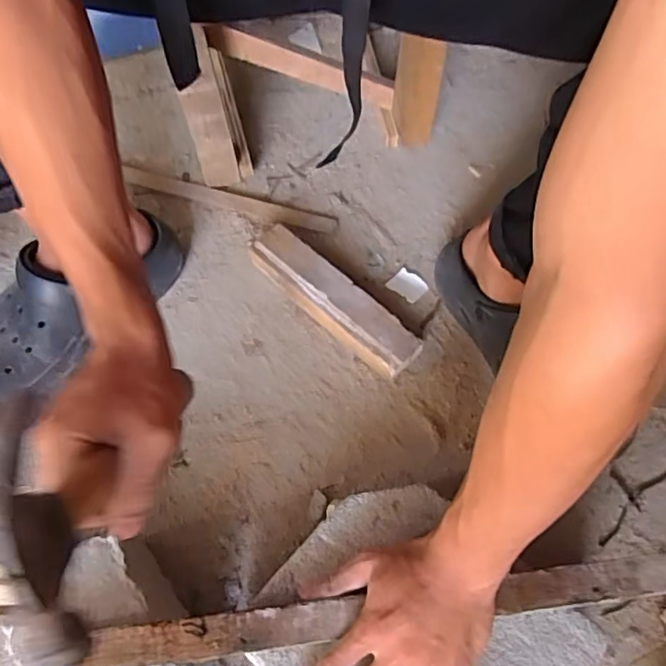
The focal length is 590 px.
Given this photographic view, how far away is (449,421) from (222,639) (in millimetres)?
298

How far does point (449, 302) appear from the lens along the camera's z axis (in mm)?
647

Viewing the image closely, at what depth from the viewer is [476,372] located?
0.615m

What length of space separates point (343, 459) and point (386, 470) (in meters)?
0.043

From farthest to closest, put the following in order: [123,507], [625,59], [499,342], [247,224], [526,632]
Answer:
[247,224] → [499,342] → [526,632] → [123,507] → [625,59]

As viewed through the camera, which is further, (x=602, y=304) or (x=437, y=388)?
(x=437, y=388)

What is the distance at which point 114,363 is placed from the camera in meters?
0.338

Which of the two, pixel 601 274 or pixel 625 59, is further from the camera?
pixel 601 274

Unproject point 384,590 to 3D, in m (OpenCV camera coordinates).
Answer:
(0.037, 0.188, 0.409)

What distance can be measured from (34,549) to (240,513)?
1.029 feet

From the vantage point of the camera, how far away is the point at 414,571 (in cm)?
40.7

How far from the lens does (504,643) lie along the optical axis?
0.431 meters

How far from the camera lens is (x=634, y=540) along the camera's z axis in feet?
1.776

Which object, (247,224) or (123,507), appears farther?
(247,224)

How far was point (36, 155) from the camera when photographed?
0.334 metres

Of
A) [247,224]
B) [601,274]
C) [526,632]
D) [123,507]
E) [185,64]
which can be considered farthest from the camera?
[247,224]

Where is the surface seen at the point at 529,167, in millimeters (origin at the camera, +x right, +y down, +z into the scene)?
(234, -191, 723)

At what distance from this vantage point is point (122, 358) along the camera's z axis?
1.116ft

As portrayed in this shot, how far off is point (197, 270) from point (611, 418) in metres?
0.533

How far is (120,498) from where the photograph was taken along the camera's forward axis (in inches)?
12.50

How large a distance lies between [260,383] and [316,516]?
152 mm

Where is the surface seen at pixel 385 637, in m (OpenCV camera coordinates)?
(0.036, 0.214, 0.391)

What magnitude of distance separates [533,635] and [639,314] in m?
0.333
